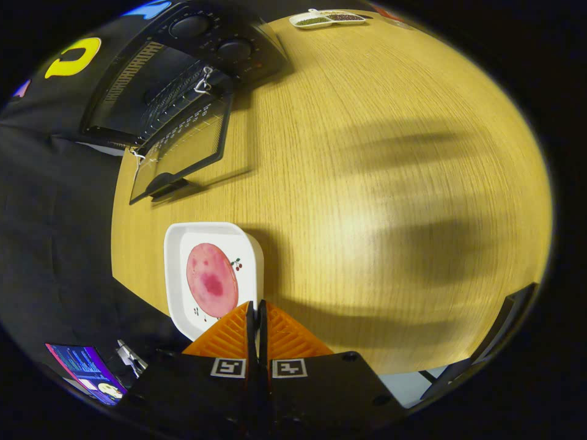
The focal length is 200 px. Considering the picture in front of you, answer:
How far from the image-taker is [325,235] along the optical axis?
15.1 cm

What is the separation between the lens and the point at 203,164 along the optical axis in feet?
0.53

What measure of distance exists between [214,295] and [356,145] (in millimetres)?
199

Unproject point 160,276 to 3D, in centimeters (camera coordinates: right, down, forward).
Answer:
(-22.4, 11.1, 27.6)

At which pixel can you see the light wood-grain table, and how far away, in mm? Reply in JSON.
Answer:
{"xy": [386, 184], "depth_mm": 131}

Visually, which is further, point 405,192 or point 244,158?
point 244,158

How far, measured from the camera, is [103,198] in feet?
2.36

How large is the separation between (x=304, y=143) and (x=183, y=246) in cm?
18.3

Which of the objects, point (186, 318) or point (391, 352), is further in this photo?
point (186, 318)

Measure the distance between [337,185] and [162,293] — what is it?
1.110 ft

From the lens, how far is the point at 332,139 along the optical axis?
0.15m

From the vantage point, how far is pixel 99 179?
69.2 cm

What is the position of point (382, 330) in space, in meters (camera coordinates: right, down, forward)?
(0.073, 0.094, 0.120)

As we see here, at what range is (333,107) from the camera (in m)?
0.15

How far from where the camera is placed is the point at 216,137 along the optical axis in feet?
0.53

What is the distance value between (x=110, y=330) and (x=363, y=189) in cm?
152.7

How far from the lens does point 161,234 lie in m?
0.27

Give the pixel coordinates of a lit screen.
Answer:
[89, 370]

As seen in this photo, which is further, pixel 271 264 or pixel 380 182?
pixel 271 264
